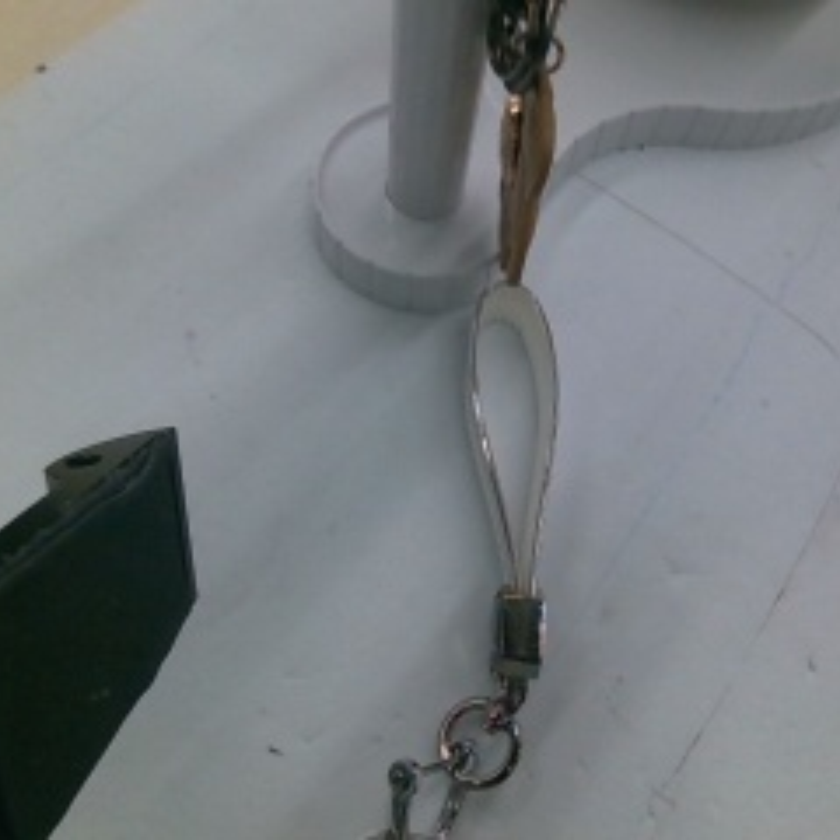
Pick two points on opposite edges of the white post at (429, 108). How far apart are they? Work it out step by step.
True size ≈ 1.7 cm
Edges: (393, 107), (473, 111)
Size in the image = √((473 − 393)² + (111 − 107)²) = 80 px
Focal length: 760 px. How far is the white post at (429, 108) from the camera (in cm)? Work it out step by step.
Depth = focal length × true size ÷ size in the image = 760 × 1.7 ÷ 80 = 16.1 cm
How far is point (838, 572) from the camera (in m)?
0.182
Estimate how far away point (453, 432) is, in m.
0.184
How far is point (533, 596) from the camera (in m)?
0.164
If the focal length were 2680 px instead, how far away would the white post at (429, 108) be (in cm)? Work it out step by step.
Depth = focal length × true size ÷ size in the image = 2680 × 1.7 ÷ 80 = 57.0 cm
